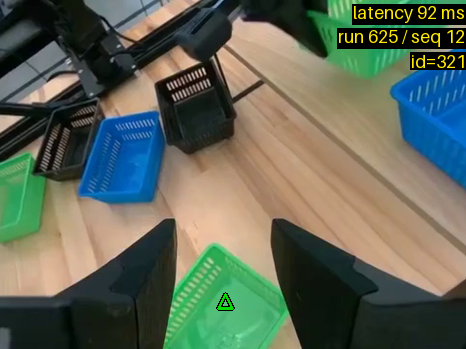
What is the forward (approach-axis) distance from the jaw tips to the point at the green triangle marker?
0.213m
